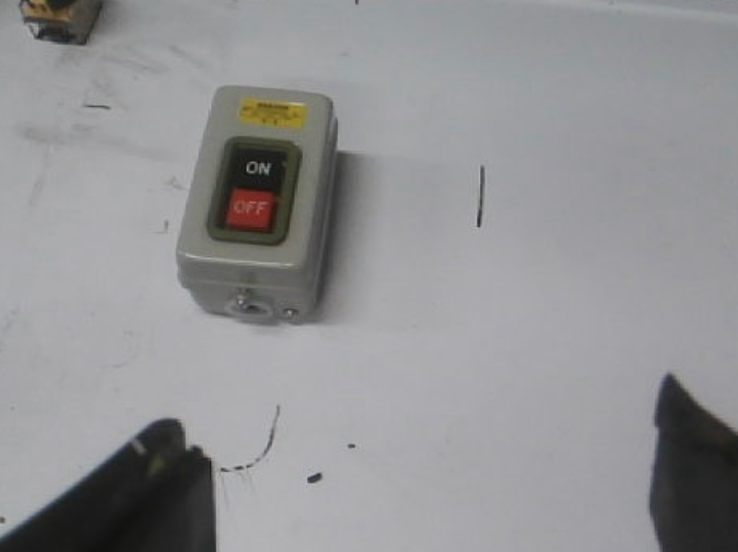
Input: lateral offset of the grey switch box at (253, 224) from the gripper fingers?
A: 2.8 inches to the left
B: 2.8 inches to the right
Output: A: 2.8 inches to the left
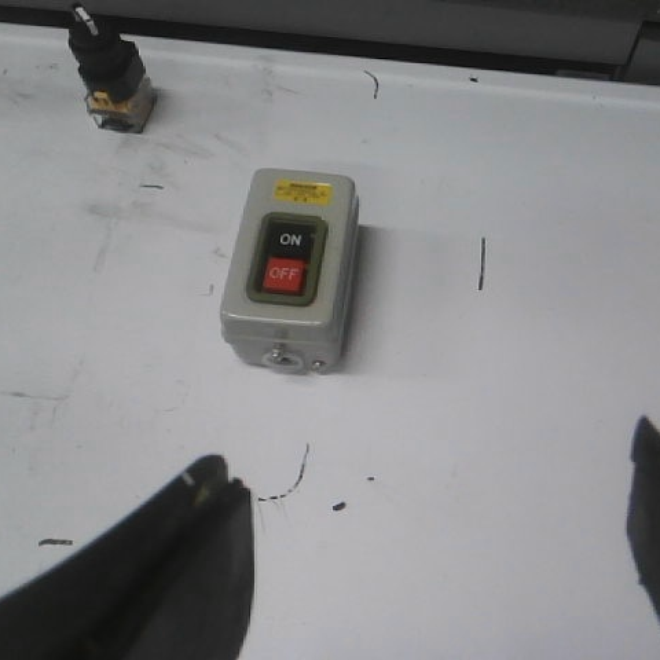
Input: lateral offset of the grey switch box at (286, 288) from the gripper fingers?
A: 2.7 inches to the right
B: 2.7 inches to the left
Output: B: 2.7 inches to the left
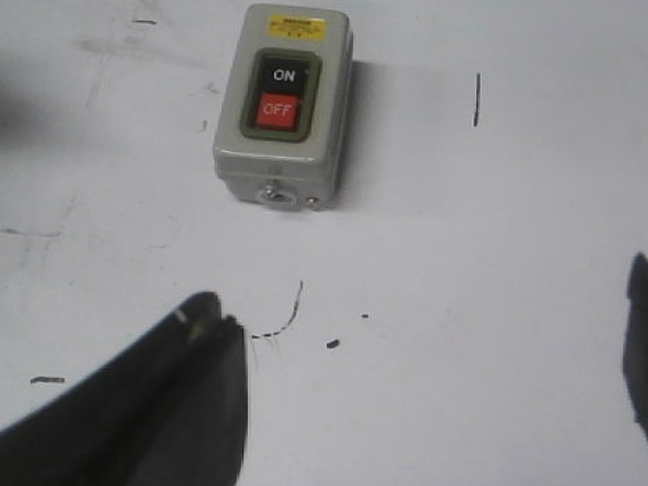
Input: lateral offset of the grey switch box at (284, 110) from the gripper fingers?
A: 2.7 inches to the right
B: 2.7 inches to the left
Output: B: 2.7 inches to the left
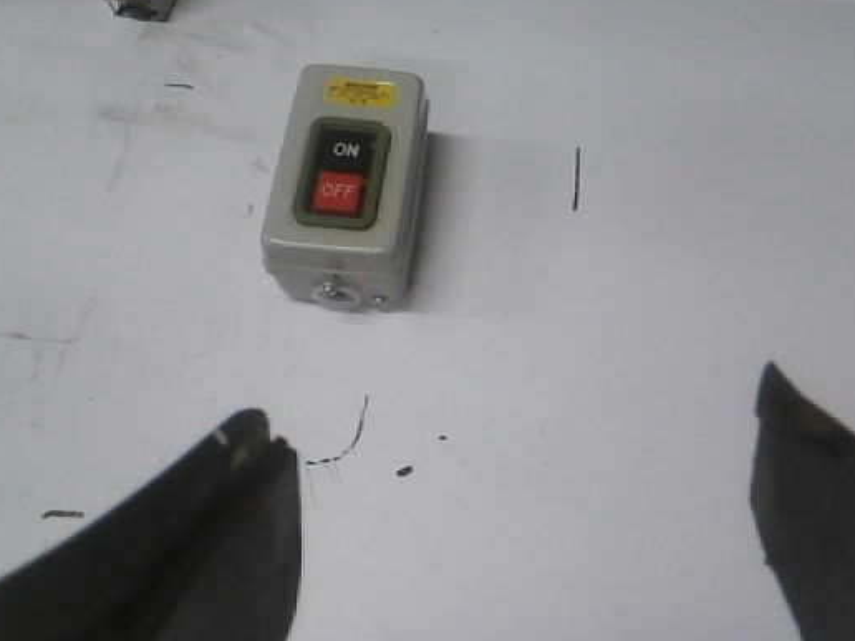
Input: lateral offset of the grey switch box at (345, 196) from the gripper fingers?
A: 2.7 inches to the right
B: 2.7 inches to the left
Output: B: 2.7 inches to the left
